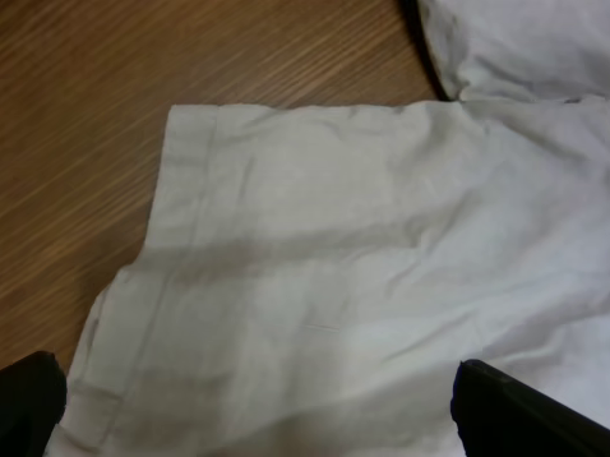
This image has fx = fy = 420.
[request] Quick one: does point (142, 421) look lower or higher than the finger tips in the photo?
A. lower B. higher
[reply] A
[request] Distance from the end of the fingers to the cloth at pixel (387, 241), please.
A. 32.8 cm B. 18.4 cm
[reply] B
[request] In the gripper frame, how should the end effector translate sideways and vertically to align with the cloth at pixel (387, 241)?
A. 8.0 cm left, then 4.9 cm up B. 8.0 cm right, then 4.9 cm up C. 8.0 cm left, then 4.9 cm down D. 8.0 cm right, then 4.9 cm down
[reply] D
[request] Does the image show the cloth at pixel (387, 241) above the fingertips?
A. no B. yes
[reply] B
